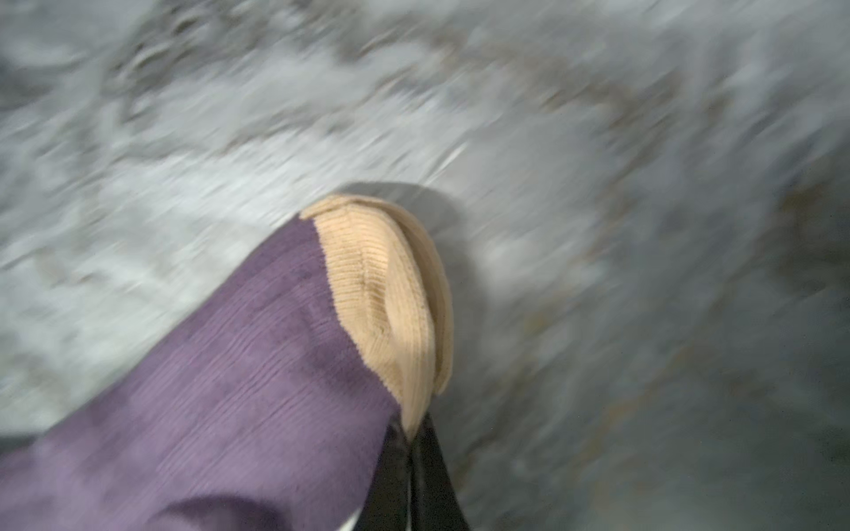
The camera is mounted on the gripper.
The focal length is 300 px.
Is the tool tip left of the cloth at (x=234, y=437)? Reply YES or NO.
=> NO
